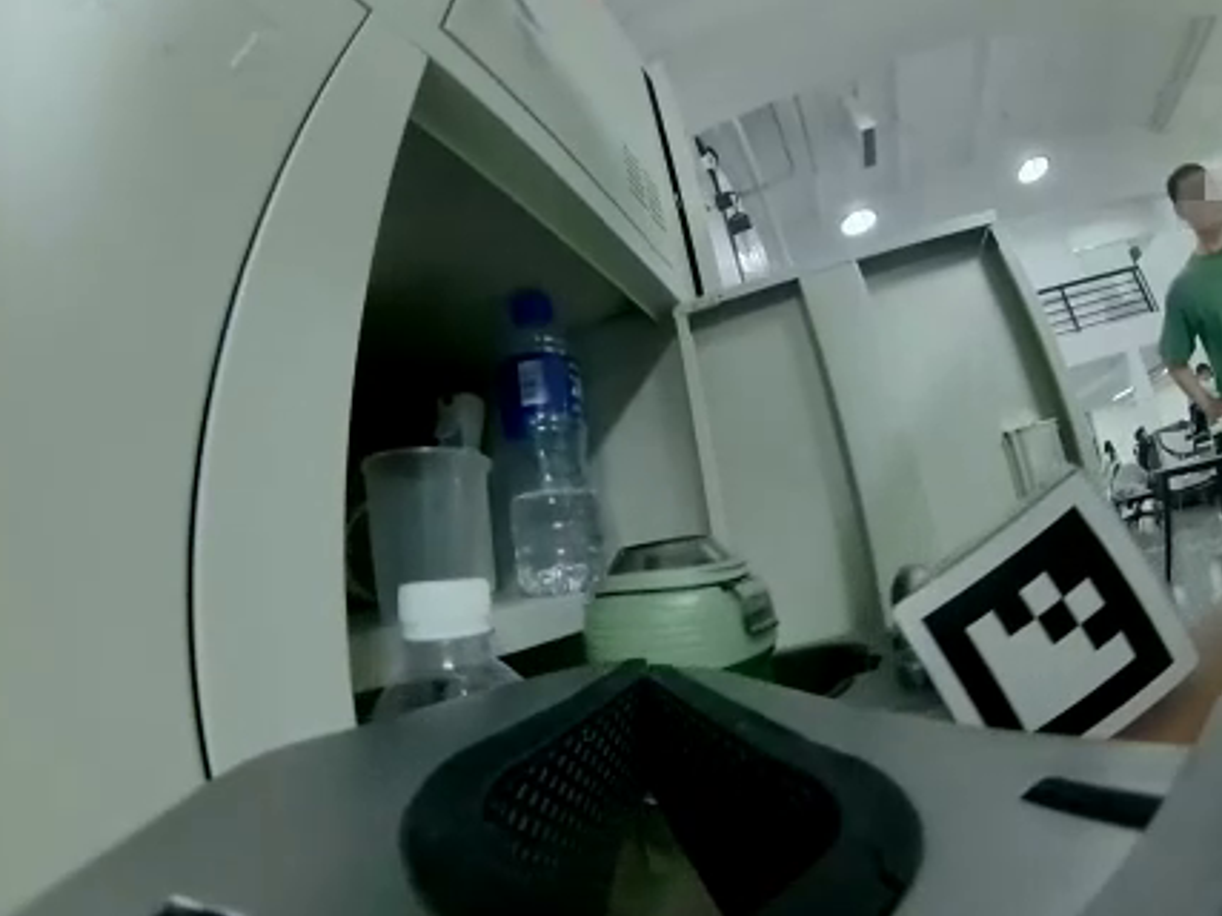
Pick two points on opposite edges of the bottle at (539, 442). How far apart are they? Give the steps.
True span ≈ 5.5 cm
Endpoints: (505, 447), (585, 437)
Span in pixels = √((585 − 505)² + (447 − 437)²) = 81 px
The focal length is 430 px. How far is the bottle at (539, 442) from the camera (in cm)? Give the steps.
Distance = focal length × true span / span in pixels = 430 × 5.5 / 81 = 29.2 cm
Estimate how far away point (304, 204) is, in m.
0.08
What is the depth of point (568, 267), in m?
0.31
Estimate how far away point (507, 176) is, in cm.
18.8
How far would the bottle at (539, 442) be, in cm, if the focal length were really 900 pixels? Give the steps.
Distance = focal length × true span / span in pixels = 900 × 5.5 / 81 = 61.1 cm
